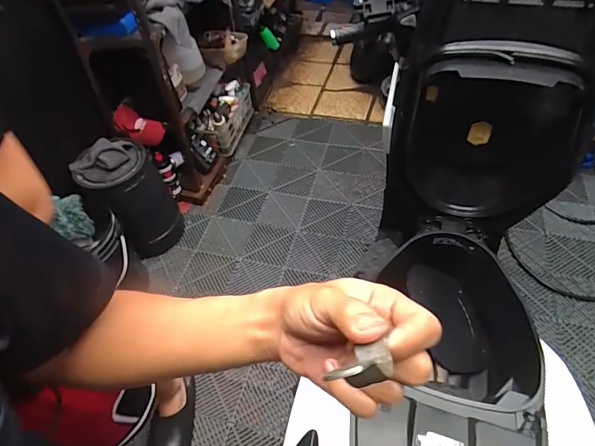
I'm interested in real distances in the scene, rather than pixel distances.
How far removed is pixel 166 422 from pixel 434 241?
0.960 m

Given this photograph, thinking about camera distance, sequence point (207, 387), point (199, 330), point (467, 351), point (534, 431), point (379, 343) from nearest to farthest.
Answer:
1. point (379, 343)
2. point (199, 330)
3. point (534, 431)
4. point (467, 351)
5. point (207, 387)

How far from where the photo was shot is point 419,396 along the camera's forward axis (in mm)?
601

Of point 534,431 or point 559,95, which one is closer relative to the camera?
point 534,431

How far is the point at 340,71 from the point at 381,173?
3.582ft

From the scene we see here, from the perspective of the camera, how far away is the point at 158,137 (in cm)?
167.2

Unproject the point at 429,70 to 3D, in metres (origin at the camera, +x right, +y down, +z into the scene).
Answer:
(0.220, -0.254, 0.673)

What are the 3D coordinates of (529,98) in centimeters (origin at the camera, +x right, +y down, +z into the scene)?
(38.6, -20.7, 67.3)

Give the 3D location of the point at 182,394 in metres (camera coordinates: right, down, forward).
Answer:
(-0.372, 0.555, 1.304)

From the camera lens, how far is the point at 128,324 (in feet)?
1.138

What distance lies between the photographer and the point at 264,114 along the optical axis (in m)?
2.455

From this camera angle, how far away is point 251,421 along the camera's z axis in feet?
4.332

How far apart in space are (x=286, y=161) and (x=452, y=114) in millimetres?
1401

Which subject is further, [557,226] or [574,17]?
[557,226]

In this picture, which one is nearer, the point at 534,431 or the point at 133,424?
the point at 534,431

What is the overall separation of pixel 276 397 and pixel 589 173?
1.755 metres

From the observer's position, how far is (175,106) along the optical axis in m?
1.553

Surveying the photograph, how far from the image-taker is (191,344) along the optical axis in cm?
33.1

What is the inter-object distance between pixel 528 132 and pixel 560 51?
162 millimetres

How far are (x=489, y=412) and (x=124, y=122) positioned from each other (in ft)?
5.450

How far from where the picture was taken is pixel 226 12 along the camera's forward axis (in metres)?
1.770

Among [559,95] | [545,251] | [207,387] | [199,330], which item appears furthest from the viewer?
[545,251]

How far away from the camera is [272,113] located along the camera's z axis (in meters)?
2.453
